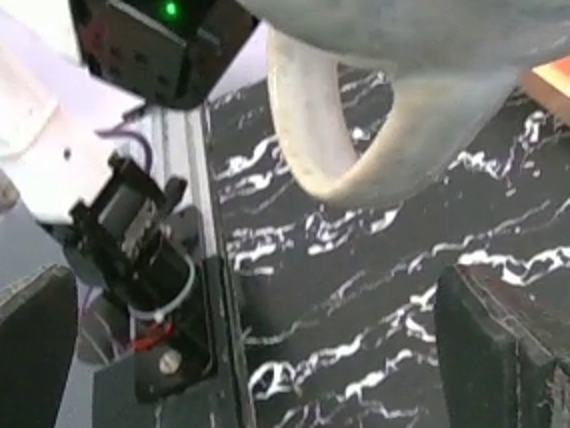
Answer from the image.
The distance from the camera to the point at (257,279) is sixty-five centimetres.
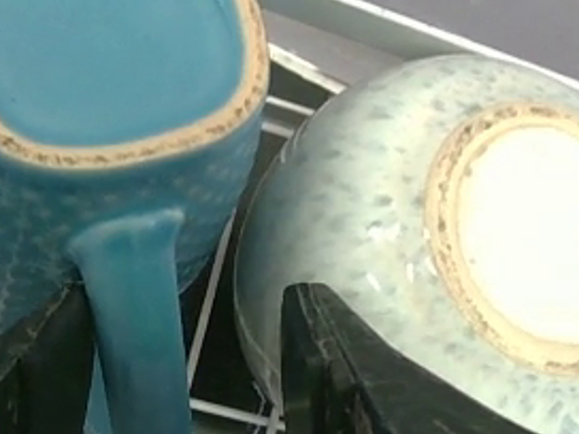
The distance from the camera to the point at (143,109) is twelve centimetres.
